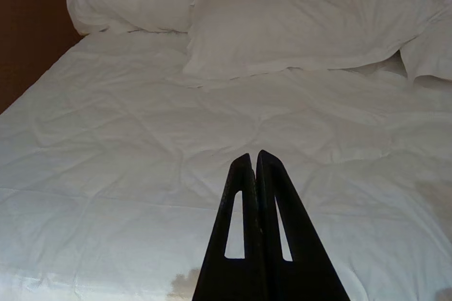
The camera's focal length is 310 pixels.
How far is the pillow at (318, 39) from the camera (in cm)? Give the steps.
Actual size: about 60.8 cm
Edges: (191, 39), (410, 39)
Size in the image = 410 - 191 = 219 px
Distance from the camera = focal length * actual size / size in the image = 310 * 60.8 / 219 = 86.1 cm
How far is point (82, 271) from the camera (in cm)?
49.3
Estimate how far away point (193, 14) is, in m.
0.983
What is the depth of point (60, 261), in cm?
50.4
